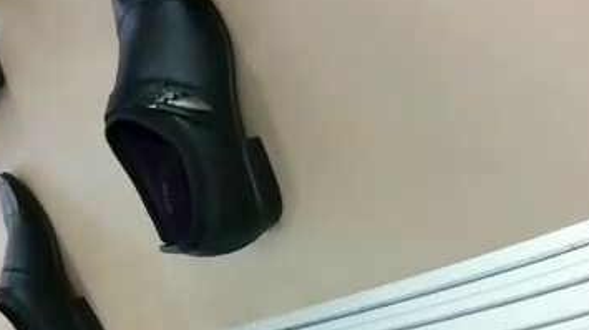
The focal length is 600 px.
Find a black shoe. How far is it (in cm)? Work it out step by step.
Location: (203, 176)
Edges: (107, 122), (234, 81)
Size in the image = sqrt((234 - 107)^2 + (122 - 81)^2) = 133 px
True size: about 10.3 cm
Depth = focal length * true size / size in the image = 600 * 10.3 / 133 = 46.5 cm
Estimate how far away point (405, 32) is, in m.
0.368
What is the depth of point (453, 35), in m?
0.347
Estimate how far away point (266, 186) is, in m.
0.466
